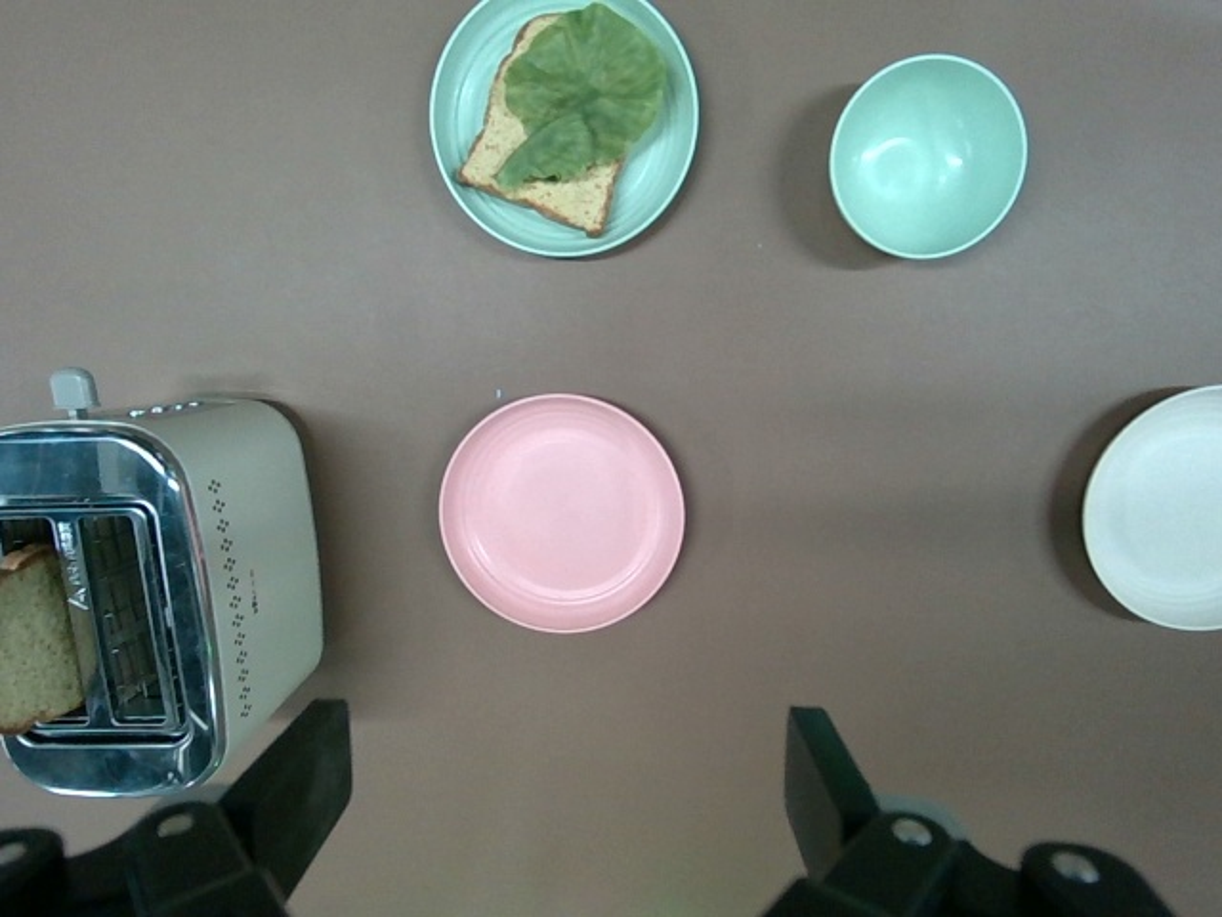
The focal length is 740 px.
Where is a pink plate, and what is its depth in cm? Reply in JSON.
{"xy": [562, 514], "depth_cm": 62.0}
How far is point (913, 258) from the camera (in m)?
0.529
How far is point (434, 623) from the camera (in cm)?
64.3
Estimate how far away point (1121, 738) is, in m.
0.630
